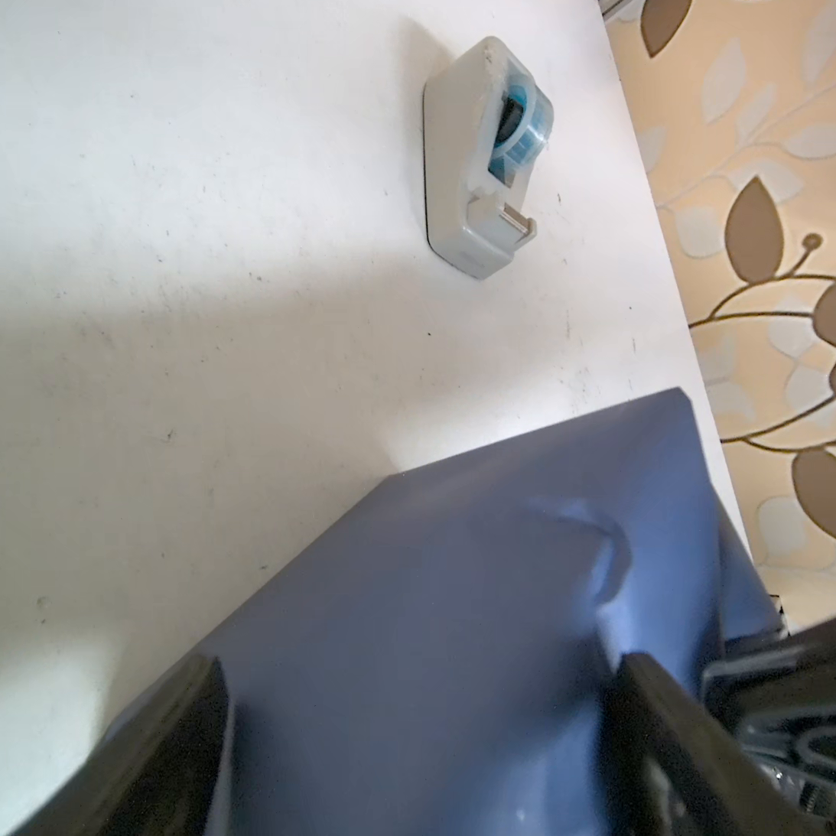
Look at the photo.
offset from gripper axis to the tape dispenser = right by 3.4cm, up by 6.5cm
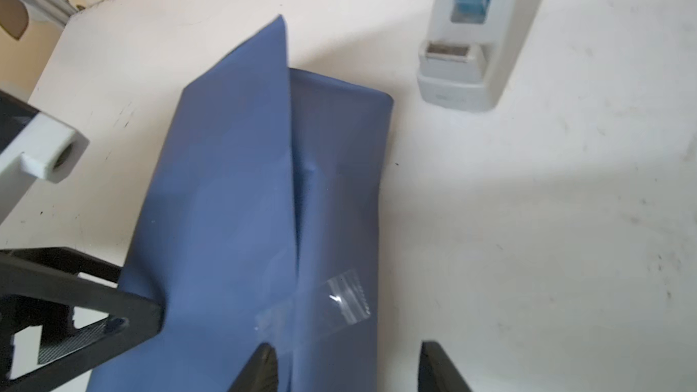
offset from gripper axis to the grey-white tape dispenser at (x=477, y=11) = right by 8.1cm, up by 7.4cm
